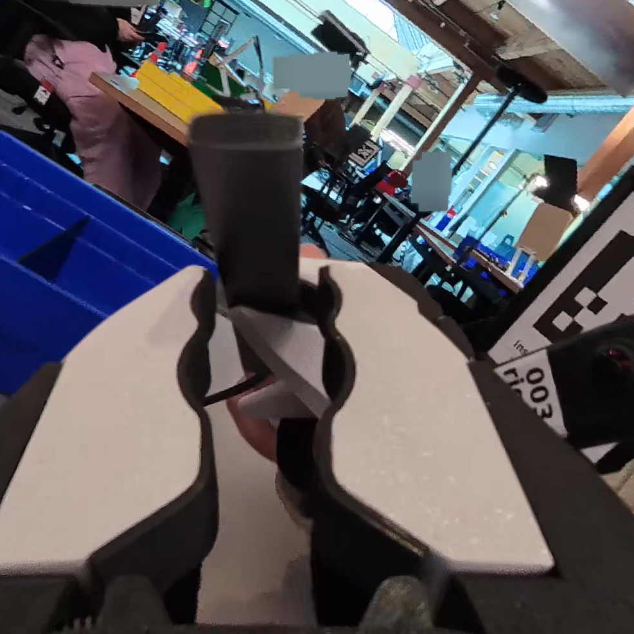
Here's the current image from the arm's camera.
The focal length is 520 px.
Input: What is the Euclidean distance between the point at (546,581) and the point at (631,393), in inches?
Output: 7
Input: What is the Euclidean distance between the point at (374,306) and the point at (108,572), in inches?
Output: 3
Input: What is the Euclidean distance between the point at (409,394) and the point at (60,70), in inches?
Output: 90
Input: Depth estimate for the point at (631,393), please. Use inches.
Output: 8
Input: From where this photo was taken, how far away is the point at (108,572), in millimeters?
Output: 61
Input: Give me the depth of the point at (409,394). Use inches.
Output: 3
